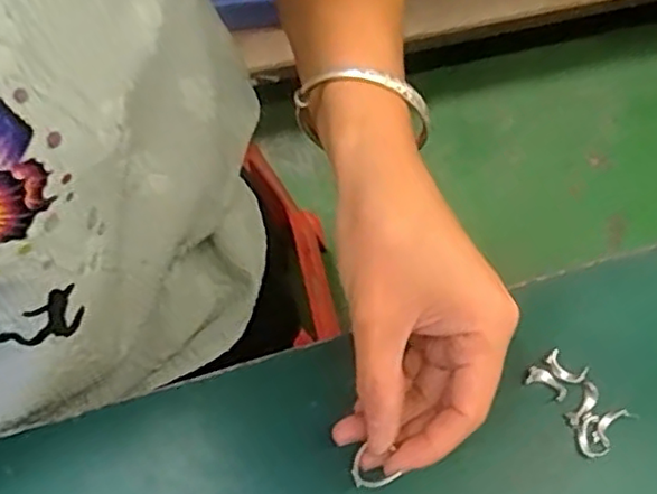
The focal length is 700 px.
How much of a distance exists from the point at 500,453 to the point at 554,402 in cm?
3.3

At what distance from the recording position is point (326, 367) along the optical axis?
316 mm

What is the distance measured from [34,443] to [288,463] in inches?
4.22

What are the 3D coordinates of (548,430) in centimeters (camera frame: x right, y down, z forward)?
(9.8, 8.1, 29.7)

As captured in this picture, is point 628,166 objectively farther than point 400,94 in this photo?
Yes

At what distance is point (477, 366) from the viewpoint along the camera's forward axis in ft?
0.836

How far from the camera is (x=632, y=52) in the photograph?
1.193 meters

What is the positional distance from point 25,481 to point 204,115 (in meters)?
0.180

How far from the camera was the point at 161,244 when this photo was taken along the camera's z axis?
0.366 m

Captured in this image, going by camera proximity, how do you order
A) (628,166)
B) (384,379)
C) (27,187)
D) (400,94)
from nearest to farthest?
(27,187), (384,379), (400,94), (628,166)

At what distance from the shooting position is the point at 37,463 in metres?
0.321

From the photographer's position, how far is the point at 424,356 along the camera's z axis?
29.5cm

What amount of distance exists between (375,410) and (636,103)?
3.593 ft

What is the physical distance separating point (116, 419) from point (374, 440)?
0.118 meters

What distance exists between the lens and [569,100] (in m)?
1.191

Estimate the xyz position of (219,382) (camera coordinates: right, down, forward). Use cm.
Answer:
(-4.5, 6.0, 32.3)

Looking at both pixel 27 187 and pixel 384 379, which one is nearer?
pixel 27 187

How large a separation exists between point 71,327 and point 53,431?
0.064 m

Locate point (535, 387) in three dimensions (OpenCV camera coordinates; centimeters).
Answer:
(9.3, 6.3, 30.3)

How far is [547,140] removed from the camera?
1.177 m

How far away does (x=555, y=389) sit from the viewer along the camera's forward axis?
30.1 centimetres

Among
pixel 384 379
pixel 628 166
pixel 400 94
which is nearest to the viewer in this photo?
pixel 384 379
